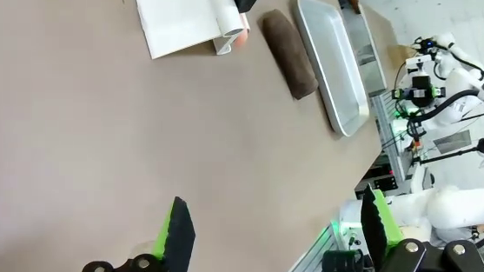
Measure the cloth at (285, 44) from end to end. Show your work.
Real span ~ 18.3 cm
Edge pixels: (269, 10), (309, 94)
Span in the image = sqrt((309 - 269)**2 + (94 - 10)**2) = 93 px
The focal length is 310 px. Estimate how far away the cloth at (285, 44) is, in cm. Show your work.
Distance from the camera = focal length * real span / span in the image = 310 * 18.3 / 93 = 61.0 cm
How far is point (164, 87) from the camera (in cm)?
35.3
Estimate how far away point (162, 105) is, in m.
0.346
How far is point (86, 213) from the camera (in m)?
0.241
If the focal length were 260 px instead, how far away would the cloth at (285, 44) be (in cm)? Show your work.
Distance from the camera = focal length * real span / span in the image = 260 * 18.3 / 93 = 51.2 cm
